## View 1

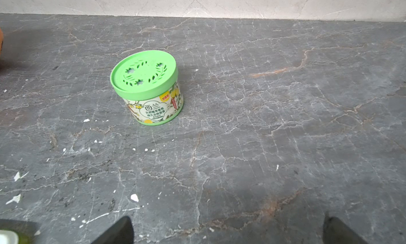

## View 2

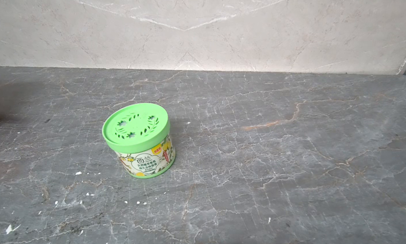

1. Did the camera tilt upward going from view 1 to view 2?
yes
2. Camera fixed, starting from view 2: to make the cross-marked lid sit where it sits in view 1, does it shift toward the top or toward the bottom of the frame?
toward the top
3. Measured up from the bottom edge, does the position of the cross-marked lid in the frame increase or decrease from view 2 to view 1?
increase
